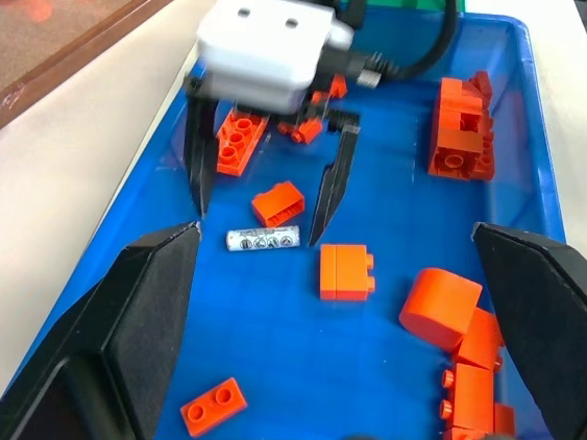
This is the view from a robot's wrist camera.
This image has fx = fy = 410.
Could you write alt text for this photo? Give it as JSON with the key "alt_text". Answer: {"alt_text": "A robot gripper with dark fingers over a blue tray holding orange toy bricks and a small silvery cylinder with printing on it."}
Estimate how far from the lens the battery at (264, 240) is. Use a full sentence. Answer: The camera is separated from the battery at (264, 240) by 242 mm.
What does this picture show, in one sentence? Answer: A wrist or gripper camera looks down into a blue tray of scattered orange toy bricks and a small printed silvery cylinder, with another white and black gripper reaching in from above.
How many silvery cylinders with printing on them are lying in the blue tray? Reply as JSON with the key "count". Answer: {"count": 1}
